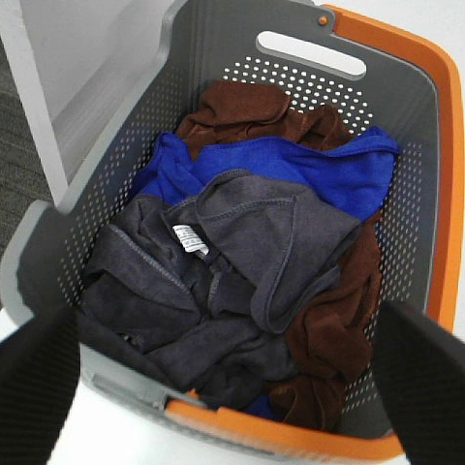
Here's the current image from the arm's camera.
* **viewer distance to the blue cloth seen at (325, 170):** 20 in
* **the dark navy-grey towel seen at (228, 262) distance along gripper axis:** 11 in
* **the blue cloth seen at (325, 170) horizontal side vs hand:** Right
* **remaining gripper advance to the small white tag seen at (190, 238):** 11 in
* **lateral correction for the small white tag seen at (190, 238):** Left
